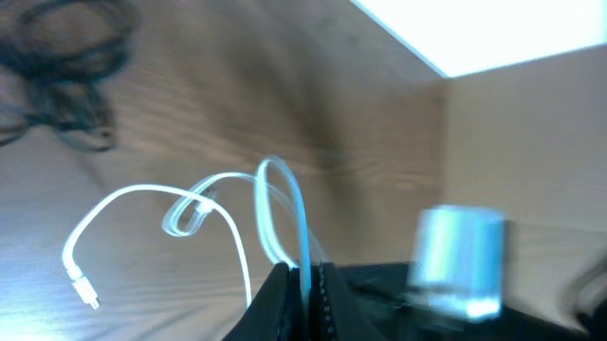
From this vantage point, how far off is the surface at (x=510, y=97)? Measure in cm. 79 cm
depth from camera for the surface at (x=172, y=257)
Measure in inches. 14 in
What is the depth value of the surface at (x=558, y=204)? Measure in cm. 70 cm
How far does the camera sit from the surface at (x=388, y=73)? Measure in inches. 27 in
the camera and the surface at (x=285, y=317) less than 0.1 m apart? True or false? True
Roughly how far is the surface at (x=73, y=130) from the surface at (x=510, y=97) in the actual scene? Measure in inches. 36 in
